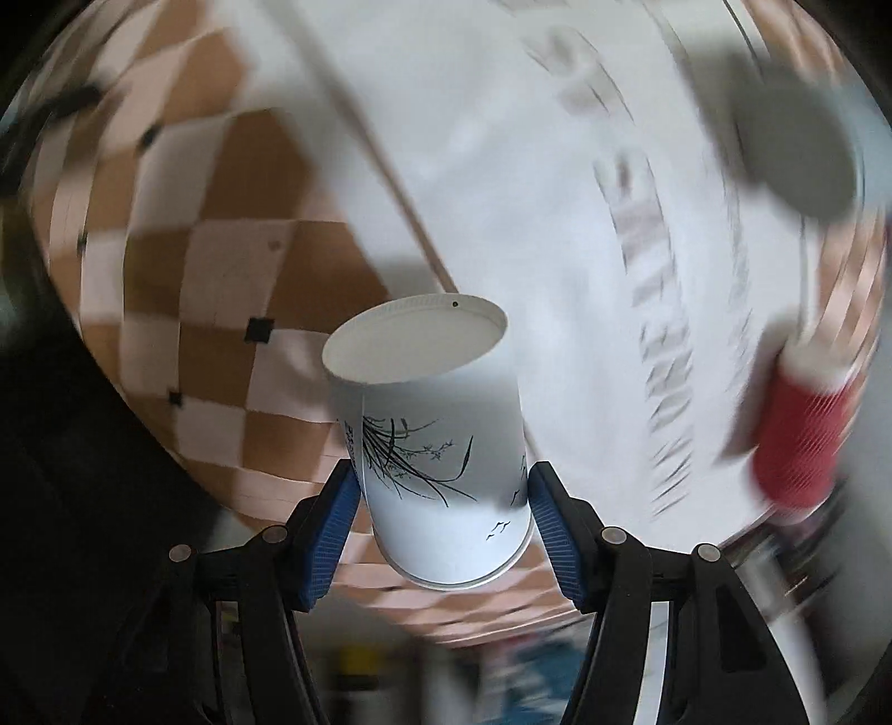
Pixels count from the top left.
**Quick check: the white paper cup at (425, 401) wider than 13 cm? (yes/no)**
no

